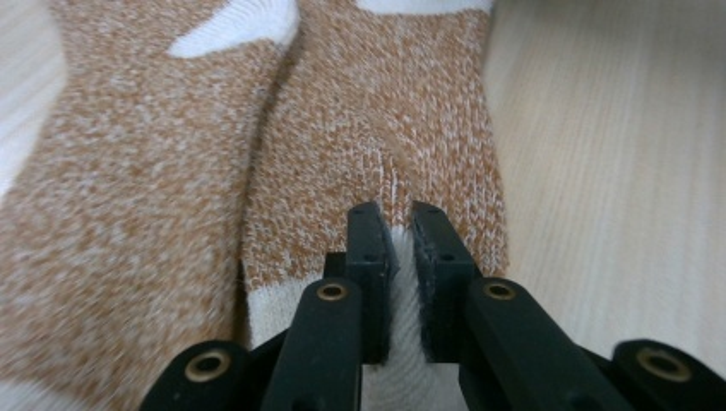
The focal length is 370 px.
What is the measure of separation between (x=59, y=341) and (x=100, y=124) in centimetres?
7.4

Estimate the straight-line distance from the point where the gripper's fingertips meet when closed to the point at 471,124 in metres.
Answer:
0.04

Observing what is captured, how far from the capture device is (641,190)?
0.14 metres

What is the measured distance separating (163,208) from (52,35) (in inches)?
5.55

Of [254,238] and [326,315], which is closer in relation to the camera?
[326,315]

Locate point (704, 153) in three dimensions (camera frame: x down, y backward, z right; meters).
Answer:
(-0.020, -0.142, 0.131)

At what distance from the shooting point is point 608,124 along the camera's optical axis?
0.15 m

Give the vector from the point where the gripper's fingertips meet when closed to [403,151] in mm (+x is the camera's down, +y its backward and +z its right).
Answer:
(-24, -3, 3)

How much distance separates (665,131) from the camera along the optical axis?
0.15 metres

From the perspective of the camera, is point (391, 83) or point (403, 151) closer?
point (403, 151)

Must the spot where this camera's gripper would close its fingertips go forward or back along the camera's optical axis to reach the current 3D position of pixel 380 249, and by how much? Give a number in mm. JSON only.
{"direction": "back", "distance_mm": 33}

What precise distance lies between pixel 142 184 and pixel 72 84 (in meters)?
0.07

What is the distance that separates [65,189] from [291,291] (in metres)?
0.08

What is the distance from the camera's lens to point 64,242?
0.321 feet

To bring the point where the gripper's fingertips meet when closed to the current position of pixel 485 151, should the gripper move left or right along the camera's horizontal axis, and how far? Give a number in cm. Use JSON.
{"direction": "right", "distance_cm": 2.9}

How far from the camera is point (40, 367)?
0.276 ft

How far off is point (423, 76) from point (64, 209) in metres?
0.12

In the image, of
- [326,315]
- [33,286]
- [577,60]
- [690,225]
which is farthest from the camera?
[577,60]

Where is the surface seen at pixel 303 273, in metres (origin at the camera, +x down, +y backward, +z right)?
(0.017, -0.095, -0.015)

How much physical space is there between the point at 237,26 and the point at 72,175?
8.8cm

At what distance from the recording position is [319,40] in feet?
0.53

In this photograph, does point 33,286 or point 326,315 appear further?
point 33,286

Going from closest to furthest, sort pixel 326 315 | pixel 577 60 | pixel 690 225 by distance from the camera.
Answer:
pixel 326 315 < pixel 690 225 < pixel 577 60

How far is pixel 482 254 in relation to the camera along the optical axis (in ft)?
0.32

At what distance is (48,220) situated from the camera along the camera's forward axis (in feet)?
0.33

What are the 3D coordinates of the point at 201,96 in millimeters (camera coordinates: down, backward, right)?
(-39, -133, -58)

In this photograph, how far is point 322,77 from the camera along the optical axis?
144 millimetres
